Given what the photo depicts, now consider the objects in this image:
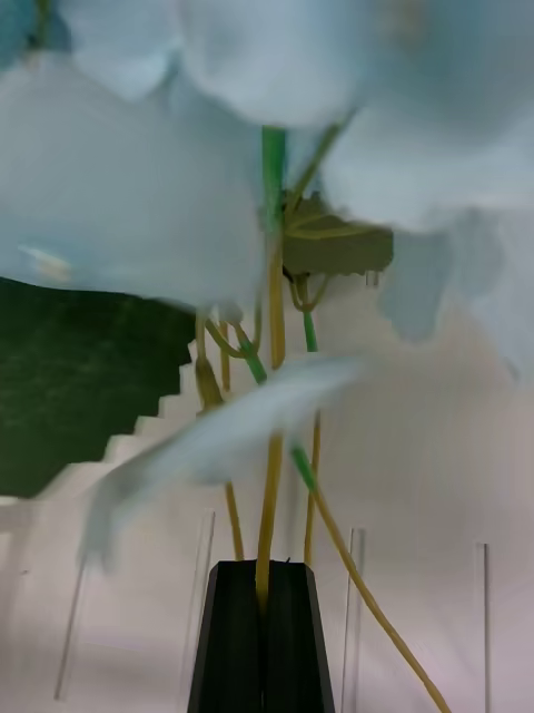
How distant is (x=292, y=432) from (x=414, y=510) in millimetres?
57

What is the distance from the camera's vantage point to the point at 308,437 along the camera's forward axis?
0.181m

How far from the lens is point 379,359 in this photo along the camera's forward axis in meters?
0.187

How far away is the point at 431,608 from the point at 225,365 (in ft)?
0.403

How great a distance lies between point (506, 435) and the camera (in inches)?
6.88

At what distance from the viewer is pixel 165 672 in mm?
162

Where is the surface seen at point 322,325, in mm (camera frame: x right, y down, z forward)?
(25, -14, 192)

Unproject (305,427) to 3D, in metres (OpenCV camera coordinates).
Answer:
(0.017, 0.029, 0.182)

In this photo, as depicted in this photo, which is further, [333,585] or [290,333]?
[290,333]

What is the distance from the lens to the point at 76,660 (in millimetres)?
164

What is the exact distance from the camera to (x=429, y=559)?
6.51 inches

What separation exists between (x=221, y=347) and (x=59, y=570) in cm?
11.1

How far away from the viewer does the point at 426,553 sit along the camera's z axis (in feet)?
0.545

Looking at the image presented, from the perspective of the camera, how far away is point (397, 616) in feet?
0.529

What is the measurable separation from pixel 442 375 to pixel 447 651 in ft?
0.337

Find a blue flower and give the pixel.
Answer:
(144, 188)
